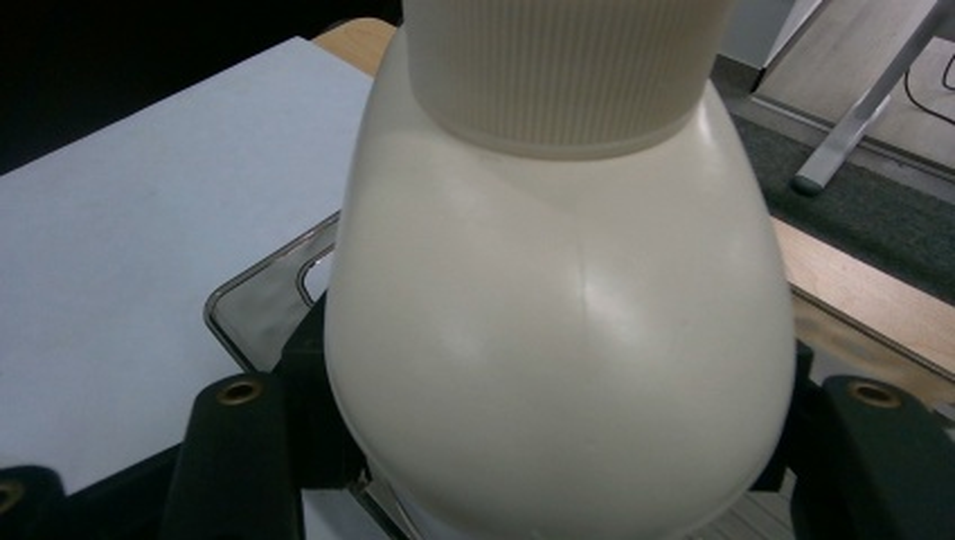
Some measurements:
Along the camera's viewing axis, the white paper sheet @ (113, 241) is 29.0 cm out.
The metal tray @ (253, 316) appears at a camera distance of 17.4 cm.
